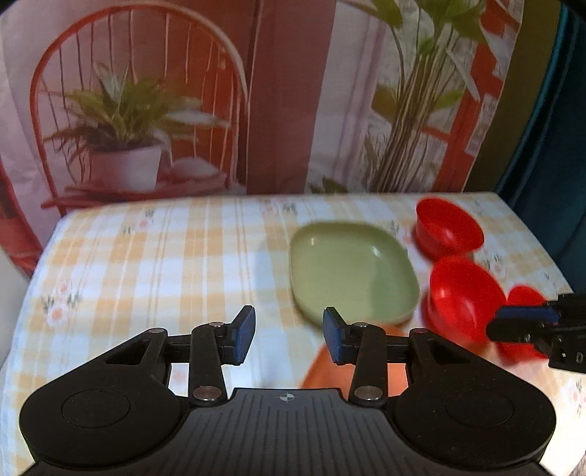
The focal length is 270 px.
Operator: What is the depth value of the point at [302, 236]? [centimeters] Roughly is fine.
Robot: The camera is 32 cm from the point at [302, 236].
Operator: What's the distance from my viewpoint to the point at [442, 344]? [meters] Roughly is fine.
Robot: About 0.08 m from the camera.
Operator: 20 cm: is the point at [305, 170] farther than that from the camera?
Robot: Yes
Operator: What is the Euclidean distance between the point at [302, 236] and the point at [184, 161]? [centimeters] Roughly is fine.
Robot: 25 cm
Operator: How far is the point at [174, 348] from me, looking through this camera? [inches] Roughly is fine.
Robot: The depth is 3 in.
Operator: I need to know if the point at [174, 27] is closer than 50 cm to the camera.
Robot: Yes
